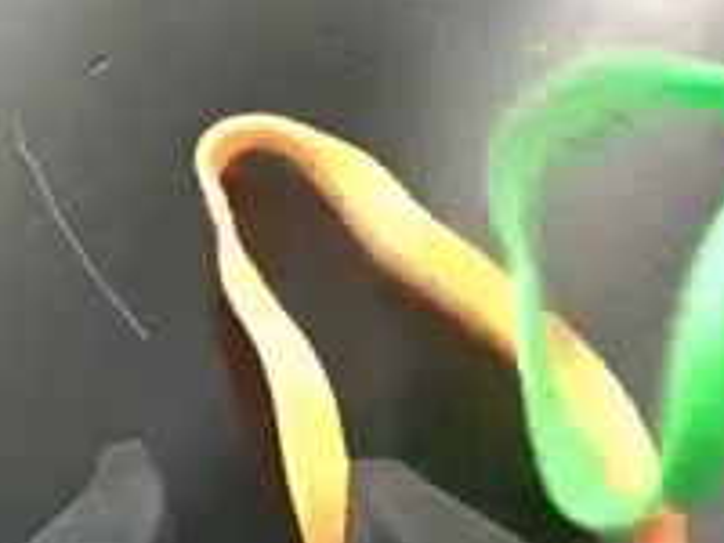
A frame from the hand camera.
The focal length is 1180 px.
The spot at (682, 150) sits 113 millimetres from the camera.
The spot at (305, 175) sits 114 millimetres from the camera.
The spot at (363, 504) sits 98 millimetres from the camera.
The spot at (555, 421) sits 95 millimetres from the camera.
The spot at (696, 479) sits 94 millimetres from the camera.
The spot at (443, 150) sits 110 millimetres from the camera.
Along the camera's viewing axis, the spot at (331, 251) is 110 millimetres out.
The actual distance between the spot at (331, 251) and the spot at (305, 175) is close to 9 millimetres.
